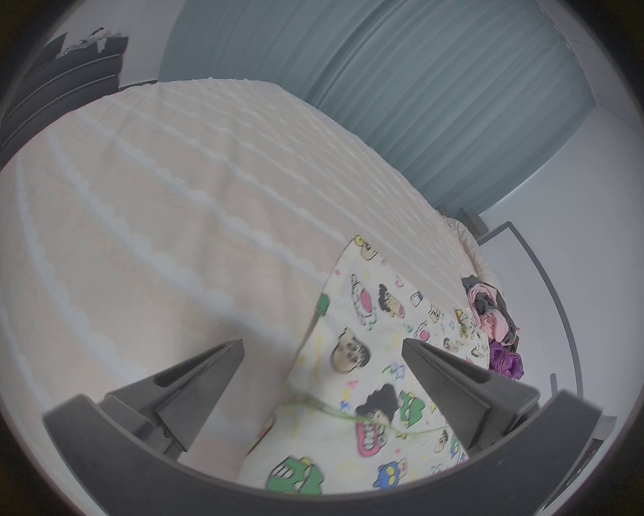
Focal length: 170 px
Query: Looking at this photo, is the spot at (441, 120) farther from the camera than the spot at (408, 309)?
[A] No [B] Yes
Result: [B] Yes
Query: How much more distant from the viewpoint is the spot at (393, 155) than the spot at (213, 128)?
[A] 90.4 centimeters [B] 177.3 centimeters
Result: [A] 90.4 centimeters
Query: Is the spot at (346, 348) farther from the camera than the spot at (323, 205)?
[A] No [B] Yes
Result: [A] No
